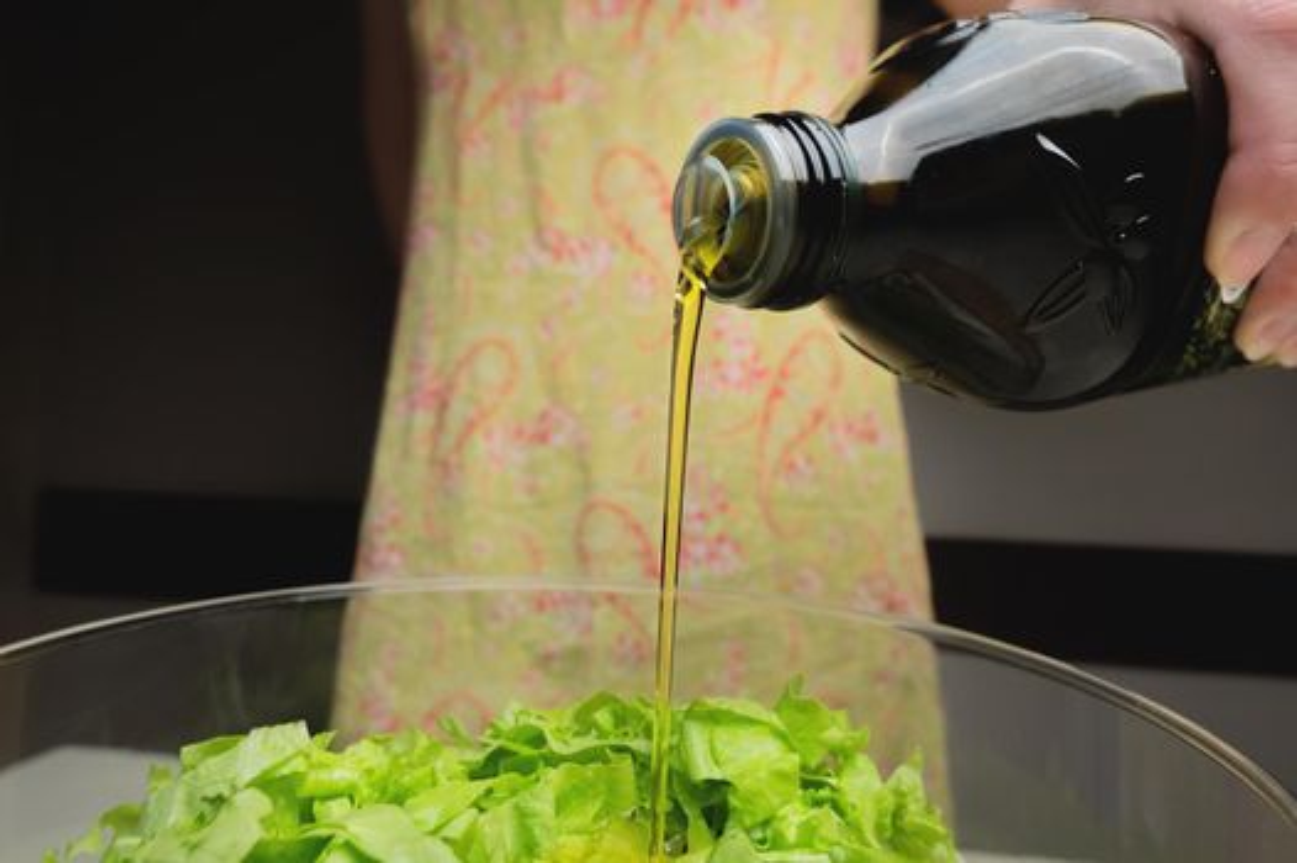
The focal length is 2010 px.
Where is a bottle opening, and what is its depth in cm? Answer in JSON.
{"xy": [723, 210], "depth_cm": 33.4}
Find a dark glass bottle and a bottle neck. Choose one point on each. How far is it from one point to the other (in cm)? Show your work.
Dark glass bottle: at (990, 210), depth ≈ 34.9 cm
Bottle neck: at (765, 208), depth ≈ 32.7 cm
Difference in the image plane ≈ 4.0 cm
Depth difference = 34.9 − 32.7 = 2.2 cm
Distance = √(difference in the image plane² + depth difference²) = √(4.0² + 2.2²) = 4.6 cm
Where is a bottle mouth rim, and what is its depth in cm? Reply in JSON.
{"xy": [731, 205], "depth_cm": 33.0}
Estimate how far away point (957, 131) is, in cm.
34.9
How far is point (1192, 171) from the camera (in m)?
0.353
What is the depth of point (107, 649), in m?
0.352
